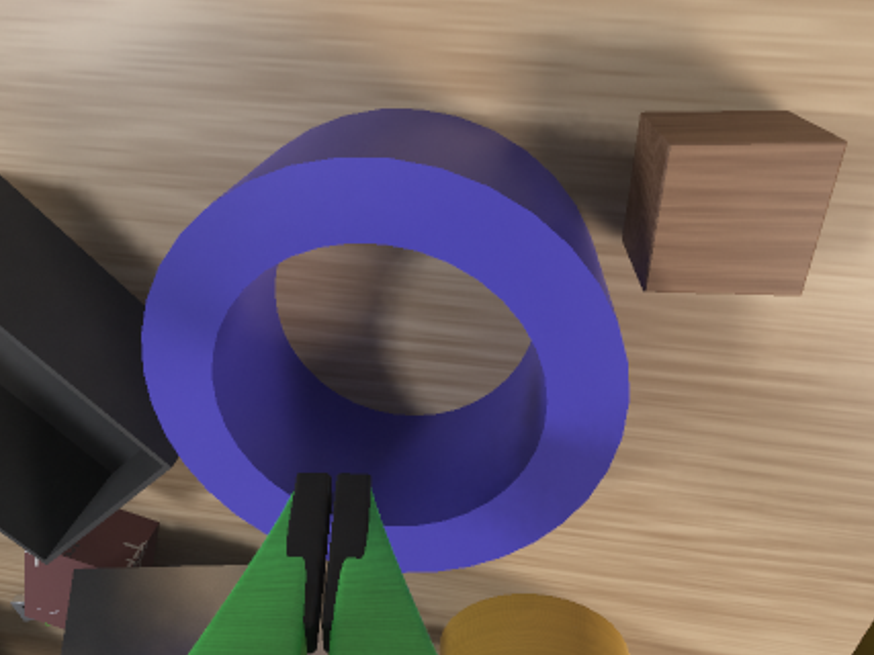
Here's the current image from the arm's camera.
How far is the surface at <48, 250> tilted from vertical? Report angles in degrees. 0 degrees.
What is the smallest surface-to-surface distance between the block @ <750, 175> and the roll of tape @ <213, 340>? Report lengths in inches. 0.3 in.
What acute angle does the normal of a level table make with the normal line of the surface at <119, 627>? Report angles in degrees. 90 degrees.
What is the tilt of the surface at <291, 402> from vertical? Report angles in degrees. 0 degrees.
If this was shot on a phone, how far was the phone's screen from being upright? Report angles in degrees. 61 degrees.
